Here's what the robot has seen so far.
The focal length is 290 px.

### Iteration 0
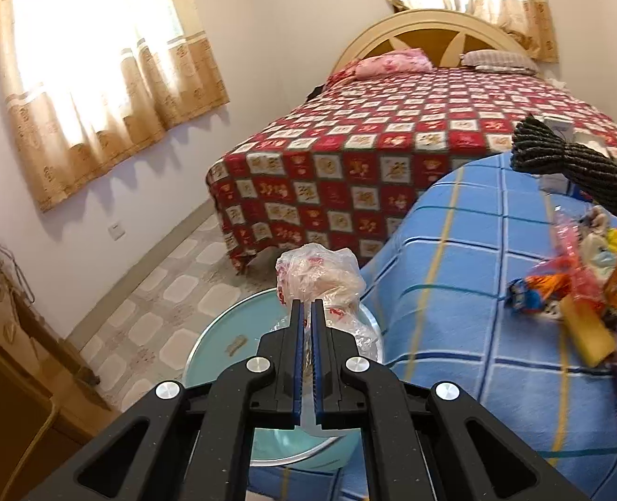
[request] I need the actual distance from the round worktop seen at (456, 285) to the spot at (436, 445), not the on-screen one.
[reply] The Euclidean distance from the round worktop seen at (456, 285) to the spot at (436, 445) measures 25.4 cm.
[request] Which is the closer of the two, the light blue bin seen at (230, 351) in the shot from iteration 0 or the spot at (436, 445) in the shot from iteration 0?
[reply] In the comparison between the light blue bin seen at (230, 351) in the shot from iteration 0 and the spot at (436, 445) in the shot from iteration 0, the closer to the camera is the spot at (436, 445) in the shot from iteration 0.
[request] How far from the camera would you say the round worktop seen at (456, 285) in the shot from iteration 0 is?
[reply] The range from the camera to the round worktop seen at (456, 285) in the shot from iteration 0 is 27.8 cm.

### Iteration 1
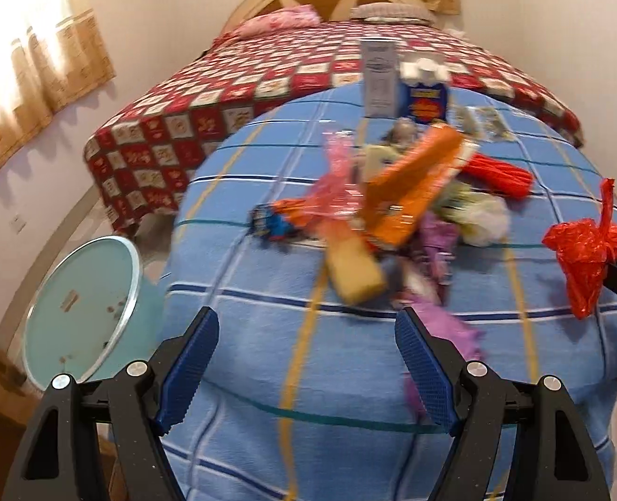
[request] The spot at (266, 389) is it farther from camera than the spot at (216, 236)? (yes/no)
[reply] no
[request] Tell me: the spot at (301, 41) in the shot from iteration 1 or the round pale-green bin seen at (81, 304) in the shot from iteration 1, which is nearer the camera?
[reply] Of the two, the spot at (301, 41) in the shot from iteration 1 and the round pale-green bin seen at (81, 304) in the shot from iteration 1, the one nearest the camera is the round pale-green bin seen at (81, 304) in the shot from iteration 1.

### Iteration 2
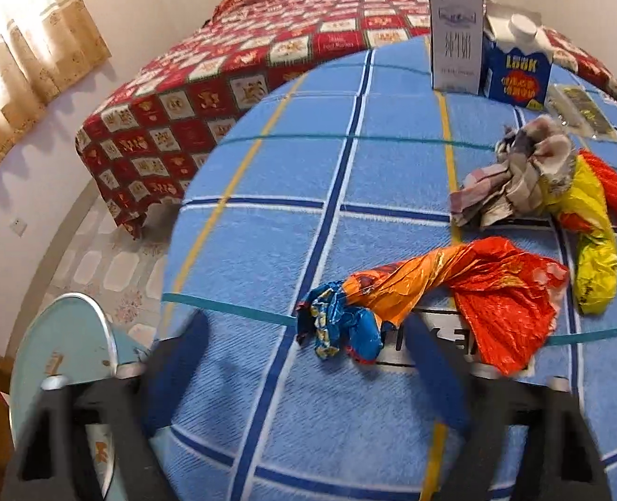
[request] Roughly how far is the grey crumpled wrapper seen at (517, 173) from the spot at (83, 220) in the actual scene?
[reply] The straight-line distance between the grey crumpled wrapper seen at (517, 173) and the spot at (83, 220) is 198.0 cm.
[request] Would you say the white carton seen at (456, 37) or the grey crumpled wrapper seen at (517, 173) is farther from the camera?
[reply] Of the pair the white carton seen at (456, 37) and the grey crumpled wrapper seen at (517, 173), the one farther out is the white carton.

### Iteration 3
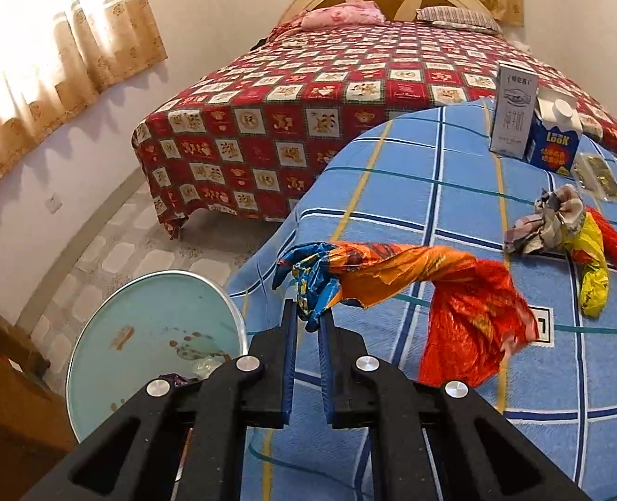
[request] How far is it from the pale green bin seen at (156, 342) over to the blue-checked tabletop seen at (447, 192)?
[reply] The pale green bin seen at (156, 342) and the blue-checked tabletop seen at (447, 192) sit about 40.6 cm from each other.
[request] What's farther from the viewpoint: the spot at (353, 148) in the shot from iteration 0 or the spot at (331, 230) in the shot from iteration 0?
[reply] Of the spot at (353, 148) in the shot from iteration 0 and the spot at (331, 230) in the shot from iteration 0, the more distant from the viewpoint is the spot at (331, 230) in the shot from iteration 0.
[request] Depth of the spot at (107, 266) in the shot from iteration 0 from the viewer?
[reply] The distance from the camera to the spot at (107, 266) in the shot from iteration 0 comes out to 138.4 cm.
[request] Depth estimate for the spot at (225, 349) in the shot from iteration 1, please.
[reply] Judging by eye, the spot at (225, 349) in the shot from iteration 1 is 19.1 cm from the camera.
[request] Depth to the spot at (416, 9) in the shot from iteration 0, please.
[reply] The distance from the camera to the spot at (416, 9) in the shot from iteration 0 is 168.7 cm.
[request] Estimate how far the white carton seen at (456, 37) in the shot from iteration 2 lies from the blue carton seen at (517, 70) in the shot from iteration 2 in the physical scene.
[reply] distance from the blue carton seen at (517, 70) in the shot from iteration 2 to the white carton seen at (456, 37) in the shot from iteration 2 is roughly 7.2 cm
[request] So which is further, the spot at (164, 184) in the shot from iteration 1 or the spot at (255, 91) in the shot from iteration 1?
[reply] Of the spot at (164, 184) in the shot from iteration 1 and the spot at (255, 91) in the shot from iteration 1, the one farther from the camera is the spot at (164, 184) in the shot from iteration 1.
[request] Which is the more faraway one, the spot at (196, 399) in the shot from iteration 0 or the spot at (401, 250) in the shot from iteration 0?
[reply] Of the spot at (196, 399) in the shot from iteration 0 and the spot at (401, 250) in the shot from iteration 0, the more remote from the camera is the spot at (401, 250) in the shot from iteration 0.
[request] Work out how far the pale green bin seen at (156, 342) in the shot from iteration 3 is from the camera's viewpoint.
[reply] In camera coordinates, the pale green bin seen at (156, 342) in the shot from iteration 3 has a depth of 34.0 cm.
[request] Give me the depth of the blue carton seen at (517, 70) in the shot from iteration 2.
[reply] The blue carton seen at (517, 70) in the shot from iteration 2 lies at roughly 19.2 cm from the camera.
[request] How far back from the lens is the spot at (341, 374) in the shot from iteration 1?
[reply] The estimated depth of the spot at (341, 374) in the shot from iteration 1 from the camera is 16.6 cm.
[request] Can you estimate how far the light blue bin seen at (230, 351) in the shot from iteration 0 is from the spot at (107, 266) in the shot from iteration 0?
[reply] The spot at (107, 266) in the shot from iteration 0 and the light blue bin seen at (230, 351) in the shot from iteration 0 sit about 146.5 cm from each other.
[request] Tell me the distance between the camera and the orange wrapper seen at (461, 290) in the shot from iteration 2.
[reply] The image puts the orange wrapper seen at (461, 290) in the shot from iteration 2 at a depth of 13.3 cm.
